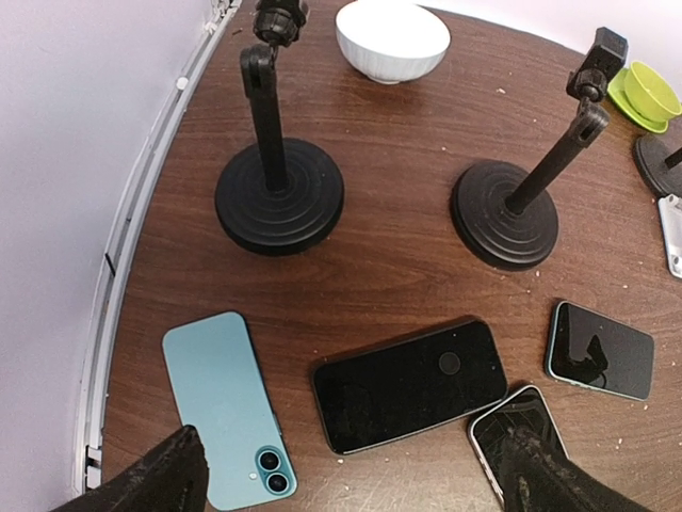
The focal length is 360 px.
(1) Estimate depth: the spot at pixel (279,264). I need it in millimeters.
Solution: Around 287 mm.
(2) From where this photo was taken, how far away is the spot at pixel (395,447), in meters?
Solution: Somewhere near 0.246 m.
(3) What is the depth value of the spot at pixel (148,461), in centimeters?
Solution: The depth is 6.8 cm.
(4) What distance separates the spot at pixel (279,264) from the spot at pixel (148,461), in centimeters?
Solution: About 22.5 cm.
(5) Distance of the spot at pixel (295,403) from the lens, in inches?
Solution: 9.9 in, roughly.
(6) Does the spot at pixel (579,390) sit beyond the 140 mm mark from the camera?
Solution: Yes.
